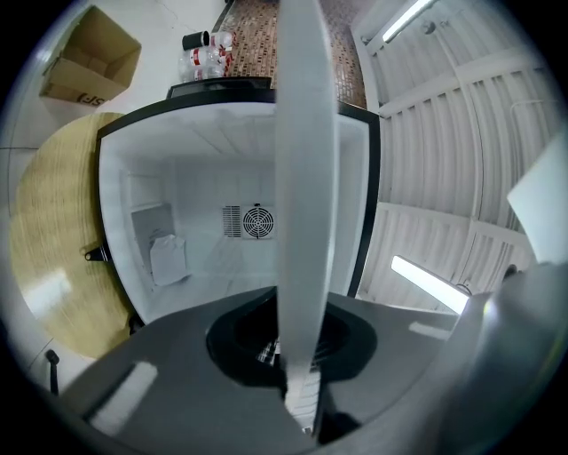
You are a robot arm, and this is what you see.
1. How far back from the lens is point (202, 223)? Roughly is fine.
34 cm.
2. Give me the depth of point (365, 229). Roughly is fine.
22 cm.
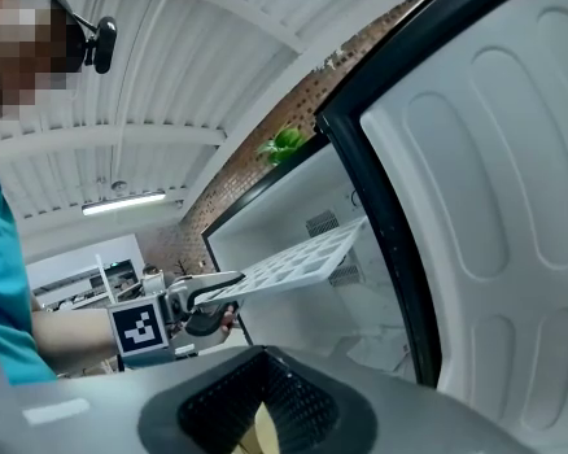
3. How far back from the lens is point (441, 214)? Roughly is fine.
14 cm.
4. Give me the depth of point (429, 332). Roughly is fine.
15 cm.
